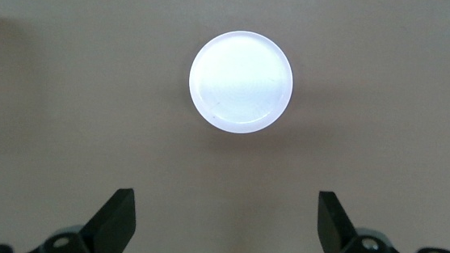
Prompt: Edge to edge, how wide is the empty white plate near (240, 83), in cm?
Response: The empty white plate near (240, 83): about 18.5 cm.

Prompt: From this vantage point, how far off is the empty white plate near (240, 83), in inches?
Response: I'd say 22.3 in.

